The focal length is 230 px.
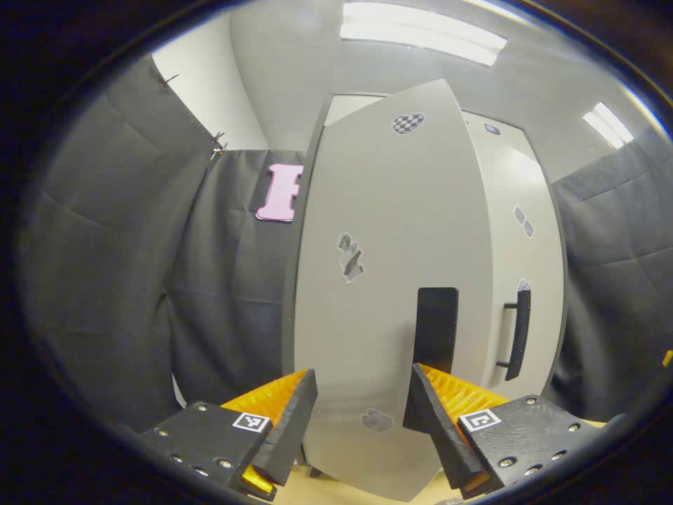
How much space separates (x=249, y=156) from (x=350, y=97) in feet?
2.65

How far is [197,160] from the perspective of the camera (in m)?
0.94

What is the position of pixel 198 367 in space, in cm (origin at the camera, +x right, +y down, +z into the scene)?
(-62.8, 56.2, 72.9)

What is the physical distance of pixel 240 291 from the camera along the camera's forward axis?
841 millimetres

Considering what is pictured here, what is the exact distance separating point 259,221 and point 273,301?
38.9 centimetres

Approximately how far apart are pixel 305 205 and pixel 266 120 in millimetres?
3094

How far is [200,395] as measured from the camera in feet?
2.24

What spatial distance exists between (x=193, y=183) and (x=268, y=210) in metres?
0.48

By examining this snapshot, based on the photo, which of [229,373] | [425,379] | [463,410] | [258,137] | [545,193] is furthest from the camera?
[258,137]

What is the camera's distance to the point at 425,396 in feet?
0.32

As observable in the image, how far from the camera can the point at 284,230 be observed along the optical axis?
0.93m

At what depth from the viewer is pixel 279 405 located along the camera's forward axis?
0.304ft

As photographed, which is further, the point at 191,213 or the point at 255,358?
the point at 191,213

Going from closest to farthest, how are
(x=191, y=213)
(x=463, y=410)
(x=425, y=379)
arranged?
1. (x=463, y=410)
2. (x=425, y=379)
3. (x=191, y=213)

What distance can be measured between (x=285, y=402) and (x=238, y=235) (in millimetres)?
926

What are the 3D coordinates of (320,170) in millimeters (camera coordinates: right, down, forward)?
(-31, -165, 372)

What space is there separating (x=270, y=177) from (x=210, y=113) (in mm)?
1550

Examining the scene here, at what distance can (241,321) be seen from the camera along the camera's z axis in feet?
2.64

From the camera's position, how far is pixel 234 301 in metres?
0.83

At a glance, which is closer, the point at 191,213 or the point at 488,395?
the point at 488,395

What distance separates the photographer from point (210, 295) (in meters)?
0.82

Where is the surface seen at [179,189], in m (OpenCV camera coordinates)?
(-0.764, -0.343, 0.847)

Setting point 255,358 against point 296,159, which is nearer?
point 255,358
